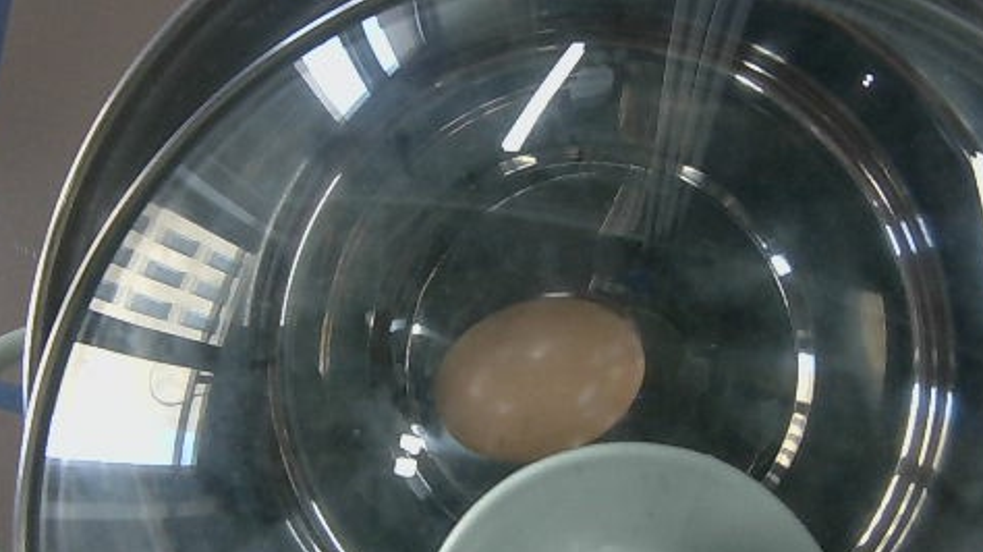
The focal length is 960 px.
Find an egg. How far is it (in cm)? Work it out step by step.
Pixel: (542, 374)
Endpoints: (439, 409), (642, 344)
Span in the image = sqrt((642 - 439)**2 + (409 - 344)**2) = 213 px
Physical span ~ 5.5 cm
Depth = focal length * physical span / span in the image = 960 * 5.5 / 213 = 24.8 cm
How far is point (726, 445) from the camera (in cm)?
25.7
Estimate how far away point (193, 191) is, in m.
0.20
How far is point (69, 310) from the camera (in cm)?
18.8
